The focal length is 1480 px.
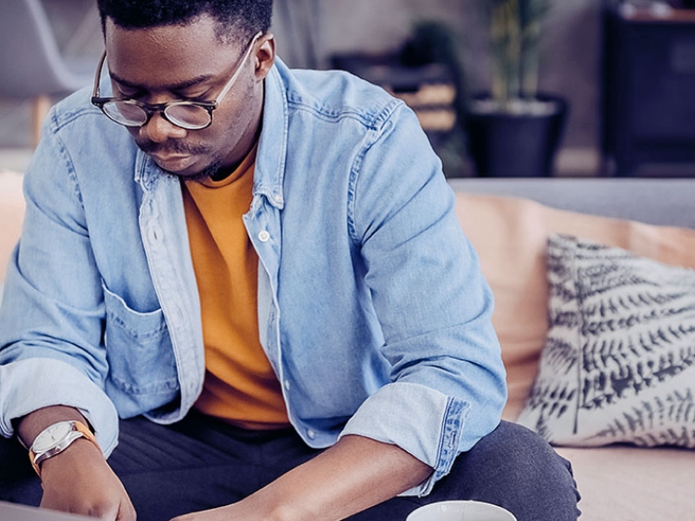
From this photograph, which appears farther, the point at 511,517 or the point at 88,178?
the point at 88,178

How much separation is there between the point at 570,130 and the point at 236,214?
363cm

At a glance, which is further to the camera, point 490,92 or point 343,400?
point 490,92

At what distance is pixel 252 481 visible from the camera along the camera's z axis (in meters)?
1.55

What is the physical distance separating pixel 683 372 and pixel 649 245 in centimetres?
27

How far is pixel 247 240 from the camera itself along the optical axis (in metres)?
1.56

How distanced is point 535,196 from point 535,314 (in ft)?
0.63

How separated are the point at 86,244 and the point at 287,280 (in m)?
0.22

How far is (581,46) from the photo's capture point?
494 cm

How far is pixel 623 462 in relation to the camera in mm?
1866

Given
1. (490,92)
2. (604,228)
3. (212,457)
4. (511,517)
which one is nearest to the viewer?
(511,517)

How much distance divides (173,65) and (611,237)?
920mm

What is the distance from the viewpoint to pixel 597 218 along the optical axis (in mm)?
2115

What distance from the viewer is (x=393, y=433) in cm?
138

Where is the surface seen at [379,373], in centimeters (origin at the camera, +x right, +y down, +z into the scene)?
(3, 12, 159)

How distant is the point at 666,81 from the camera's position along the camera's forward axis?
4.75m

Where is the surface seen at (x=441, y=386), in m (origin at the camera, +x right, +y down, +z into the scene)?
(0.09, 0.12, 1.41)

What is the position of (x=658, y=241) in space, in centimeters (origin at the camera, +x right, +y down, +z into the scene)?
(44, -3, 208)

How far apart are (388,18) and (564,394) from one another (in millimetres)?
3143

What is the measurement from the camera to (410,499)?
143 centimetres

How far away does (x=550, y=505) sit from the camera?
1367 mm

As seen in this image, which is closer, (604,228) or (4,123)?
(604,228)

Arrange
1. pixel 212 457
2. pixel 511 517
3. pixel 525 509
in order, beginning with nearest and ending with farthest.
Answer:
1. pixel 511 517
2. pixel 525 509
3. pixel 212 457
